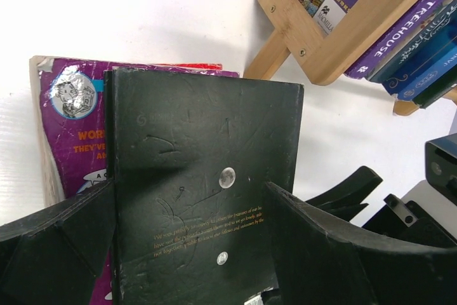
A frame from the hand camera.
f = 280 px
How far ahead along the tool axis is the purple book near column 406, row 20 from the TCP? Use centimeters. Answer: 12.1 centimeters
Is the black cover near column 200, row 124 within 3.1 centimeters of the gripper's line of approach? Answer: yep
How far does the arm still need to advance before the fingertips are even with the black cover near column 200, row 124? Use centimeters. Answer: 3.1 centimeters
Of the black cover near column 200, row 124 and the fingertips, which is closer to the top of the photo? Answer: the black cover near column 200, row 124
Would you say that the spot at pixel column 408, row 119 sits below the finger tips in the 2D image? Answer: nope
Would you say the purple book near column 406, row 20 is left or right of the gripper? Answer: right
